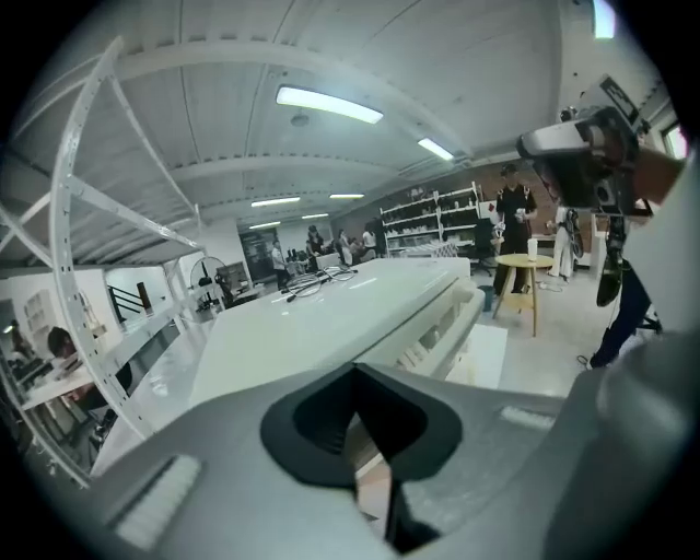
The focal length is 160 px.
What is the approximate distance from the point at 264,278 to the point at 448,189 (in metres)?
5.874

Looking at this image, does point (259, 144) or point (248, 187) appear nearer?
point (259, 144)

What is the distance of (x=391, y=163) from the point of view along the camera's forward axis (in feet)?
11.685

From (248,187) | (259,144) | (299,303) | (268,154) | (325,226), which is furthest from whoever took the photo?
(325,226)

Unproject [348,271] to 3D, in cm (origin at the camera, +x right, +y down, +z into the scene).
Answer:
(-0.7, -2.1, 32.2)

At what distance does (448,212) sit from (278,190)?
14.333 ft

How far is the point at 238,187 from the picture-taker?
9.595 feet

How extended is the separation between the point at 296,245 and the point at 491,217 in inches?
208.77

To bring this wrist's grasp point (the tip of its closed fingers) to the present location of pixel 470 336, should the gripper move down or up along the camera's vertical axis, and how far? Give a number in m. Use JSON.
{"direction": "down", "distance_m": 0.117}

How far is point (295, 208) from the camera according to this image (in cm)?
472.6

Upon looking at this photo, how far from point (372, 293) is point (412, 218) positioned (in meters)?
4.832

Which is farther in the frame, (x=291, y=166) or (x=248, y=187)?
(x=248, y=187)

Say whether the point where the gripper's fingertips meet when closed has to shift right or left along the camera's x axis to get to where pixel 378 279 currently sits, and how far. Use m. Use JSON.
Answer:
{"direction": "right", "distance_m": 0.037}

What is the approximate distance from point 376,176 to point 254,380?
5.074 meters

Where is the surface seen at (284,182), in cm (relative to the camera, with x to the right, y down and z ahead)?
(-157.5, -237.4, 338.8)

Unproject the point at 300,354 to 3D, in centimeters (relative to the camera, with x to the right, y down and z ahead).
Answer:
(-3.9, 5.6, 11.7)

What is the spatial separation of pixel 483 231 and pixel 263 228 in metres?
5.814

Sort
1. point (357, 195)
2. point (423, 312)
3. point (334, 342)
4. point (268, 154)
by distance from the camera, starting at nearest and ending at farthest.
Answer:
1. point (334, 342)
2. point (423, 312)
3. point (268, 154)
4. point (357, 195)

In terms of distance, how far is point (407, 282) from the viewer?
22.7 cm

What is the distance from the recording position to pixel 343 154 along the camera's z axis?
9.316ft

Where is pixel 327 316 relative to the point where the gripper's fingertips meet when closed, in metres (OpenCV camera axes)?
(-0.034, -0.017, 0.063)

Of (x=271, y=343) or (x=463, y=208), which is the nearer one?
(x=271, y=343)

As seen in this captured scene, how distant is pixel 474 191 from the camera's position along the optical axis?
2.883 metres

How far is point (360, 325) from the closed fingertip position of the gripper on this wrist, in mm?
37

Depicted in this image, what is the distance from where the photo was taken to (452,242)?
377.3cm

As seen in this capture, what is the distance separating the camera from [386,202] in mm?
4753

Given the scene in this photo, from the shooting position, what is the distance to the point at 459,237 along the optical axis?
11.786 feet
